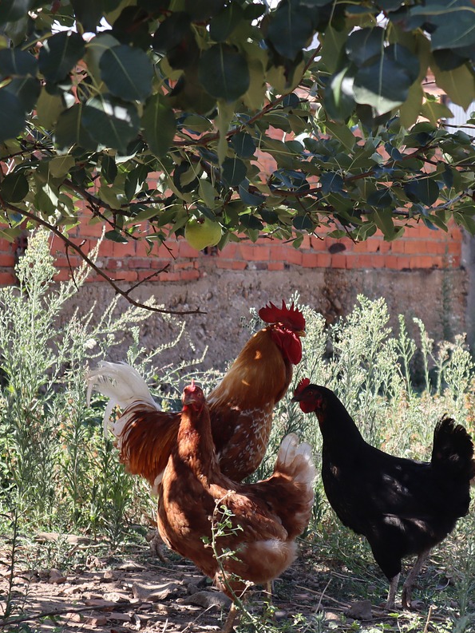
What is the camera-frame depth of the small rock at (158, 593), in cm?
310.5
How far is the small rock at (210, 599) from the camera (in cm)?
306.1
